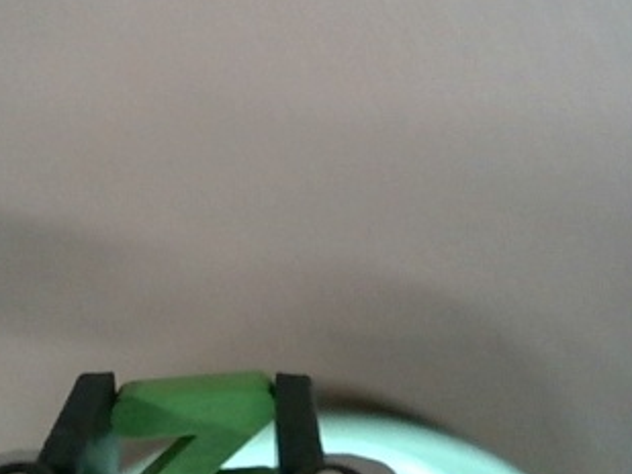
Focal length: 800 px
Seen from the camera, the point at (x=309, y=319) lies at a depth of 25.3 cm.
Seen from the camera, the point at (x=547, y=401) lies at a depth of 27.0 cm.
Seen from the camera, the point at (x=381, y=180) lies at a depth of 24.1 cm.
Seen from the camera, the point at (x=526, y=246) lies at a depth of 25.3 cm.
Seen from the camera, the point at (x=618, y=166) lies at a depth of 24.7 cm.
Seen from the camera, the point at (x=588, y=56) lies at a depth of 23.5 cm.
